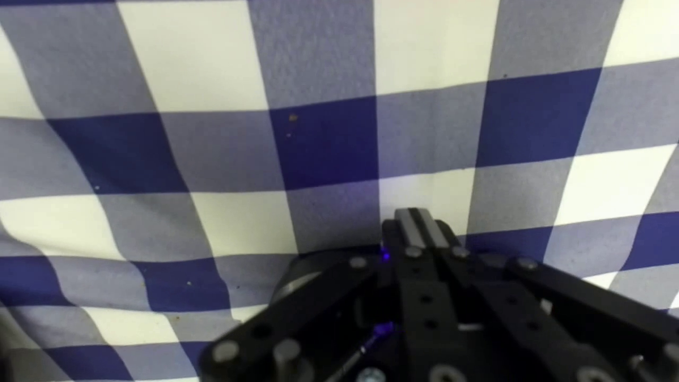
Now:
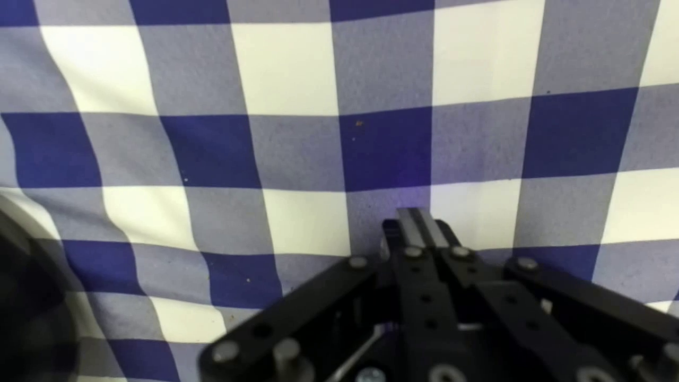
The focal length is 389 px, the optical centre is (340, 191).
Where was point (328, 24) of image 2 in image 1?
[243, 2]
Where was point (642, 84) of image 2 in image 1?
[606, 63]
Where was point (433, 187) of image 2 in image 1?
[381, 180]
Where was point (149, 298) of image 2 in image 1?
[81, 308]
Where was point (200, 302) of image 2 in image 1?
[139, 308]
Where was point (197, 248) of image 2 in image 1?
[123, 257]
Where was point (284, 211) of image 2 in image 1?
[218, 214]
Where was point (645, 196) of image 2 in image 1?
[600, 179]
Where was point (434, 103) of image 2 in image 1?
[378, 92]
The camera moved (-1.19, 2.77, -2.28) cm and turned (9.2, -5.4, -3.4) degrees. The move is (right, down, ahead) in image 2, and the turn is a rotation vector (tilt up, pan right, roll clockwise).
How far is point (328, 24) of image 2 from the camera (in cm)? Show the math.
In image 1: (243, 2)
Lens distortion: small
Corrected for the turn = (243, 2) rotated by (-9.2, 5.4, 3.4) degrees = (295, 73)
Disparity in y = 73 - 24 = 49 px
Pixels from centre = 73 - 191 = -118 px
Depth = (focal length * move down - pixels from centre * move ahead) / disparity = (389 * 2.77 - (-118) * (-2.28)) / 49 = (1077.53 - 269.04) / 49 = 808.49 / 49 = 16.5 cm
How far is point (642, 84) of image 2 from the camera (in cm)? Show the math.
In image 1: (606, 63)
Lens distortion: small
Corrected for the turn = (606, 63) rotated by (-9.2, 5.4, 3.4) degrees = (658, 140)
Disparity in y = 140 - 84 = 56 px
Pixels from centre = 140 - 191 = -51 px
Depth = (focal length * move down - pixels from centre * move ahead) / disparity = (389 * 2.77 - (-51) * (-2.28)) / 56 = (1077.53 - 116.28) / 56 = 961.25 / 56 = 17.2 cm
